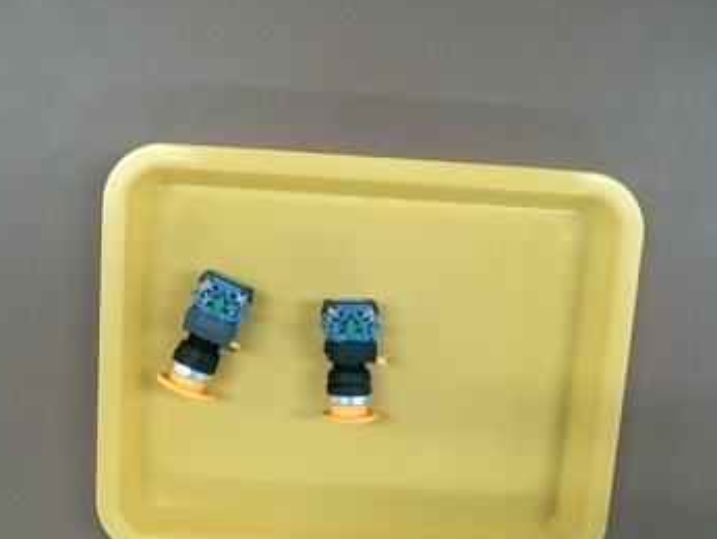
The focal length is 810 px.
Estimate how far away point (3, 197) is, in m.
0.514
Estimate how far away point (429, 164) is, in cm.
48.7
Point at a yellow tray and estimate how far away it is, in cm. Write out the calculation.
Position in the image: (498, 270)
Opposite edges: (99, 346), (624, 378)
Apparent size = √((624 − 99)² + (378 − 346)²) = 526 px
Actual size ≈ 33.2 cm
Distance from the camera = focal length × actual size ÷ apparent size = 810 × 33.2 ÷ 526 = 51.1 cm
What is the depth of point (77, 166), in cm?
51.1
